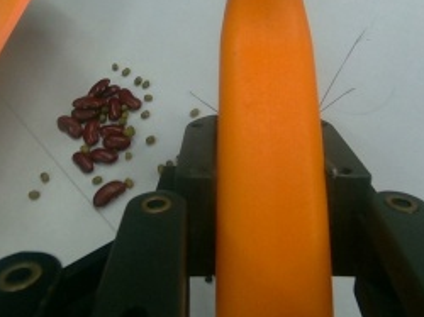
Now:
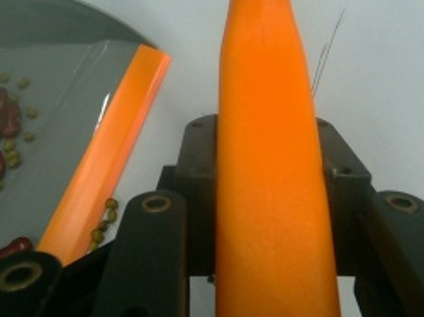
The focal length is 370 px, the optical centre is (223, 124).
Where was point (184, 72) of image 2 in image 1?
[93, 40]
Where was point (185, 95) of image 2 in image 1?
[94, 56]
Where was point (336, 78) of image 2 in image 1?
[210, 36]
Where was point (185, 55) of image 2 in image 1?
[95, 29]
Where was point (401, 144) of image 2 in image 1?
hidden
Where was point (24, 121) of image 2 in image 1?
out of view
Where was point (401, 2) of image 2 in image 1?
out of view
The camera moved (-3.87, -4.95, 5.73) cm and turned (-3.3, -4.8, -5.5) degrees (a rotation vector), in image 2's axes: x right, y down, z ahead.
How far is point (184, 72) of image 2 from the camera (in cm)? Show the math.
In image 1: (93, 40)
Lens distortion: small
Corrected for the turn = (93, 40) rotated by (3.3, 4.8, 5.5) degrees = (135, 9)
Parallax in y = 9 − 72 = -63 px
Pixels from centre = 9 − 124 = -115 px
Depth = (focal length × move down − pixels from centre × move ahead) ÷ parallax = (370 × (-4.95) − (-115) × 5.73) ÷ (-63) = (-1831.5 − (-658.95)) ÷ (-63) = -1172.55 ÷ (-63) = 18.6 cm
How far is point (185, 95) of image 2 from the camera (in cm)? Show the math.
In image 1: (94, 56)
Lens distortion: small
Corrected for the turn = (94, 56) rotated by (3.3, 4.8, 5.5) degrees = (134, 25)
Parallax in y = 25 − 95 = -70 px
Pixels from centre = 25 − 124 = -99 px
Depth = (focal length × move down − pixels from centre × move ahead) ÷ parallax = (370 × (-4.95) − (-99) × 5.73) ÷ (-70) = (-1831.5 − (-567.27)) ÷ (-70) = -1264.23 ÷ (-70) = 18.1 cm
